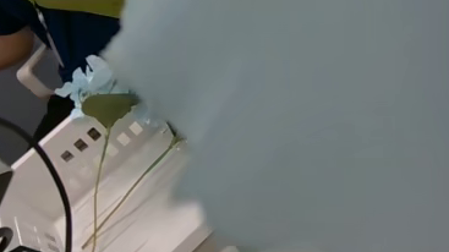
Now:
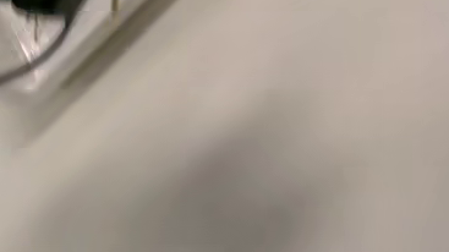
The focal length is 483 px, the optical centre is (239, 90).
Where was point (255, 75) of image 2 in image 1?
out of view
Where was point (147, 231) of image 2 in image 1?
out of view
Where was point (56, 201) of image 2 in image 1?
out of view
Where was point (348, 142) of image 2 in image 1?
out of view
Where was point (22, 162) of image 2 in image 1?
out of view
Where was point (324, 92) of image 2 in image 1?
out of view
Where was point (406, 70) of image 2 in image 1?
out of view
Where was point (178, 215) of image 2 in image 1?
out of view
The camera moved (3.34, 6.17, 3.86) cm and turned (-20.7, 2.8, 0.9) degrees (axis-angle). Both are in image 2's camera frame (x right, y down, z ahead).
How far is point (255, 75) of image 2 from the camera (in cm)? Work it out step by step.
Match in image 1: out of view, so can't triangulate
Estimated depth ≈ 46.1 cm
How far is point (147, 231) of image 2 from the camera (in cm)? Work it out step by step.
Match in image 1: out of view, so can't triangulate
Estimated depth ≈ 44.3 cm
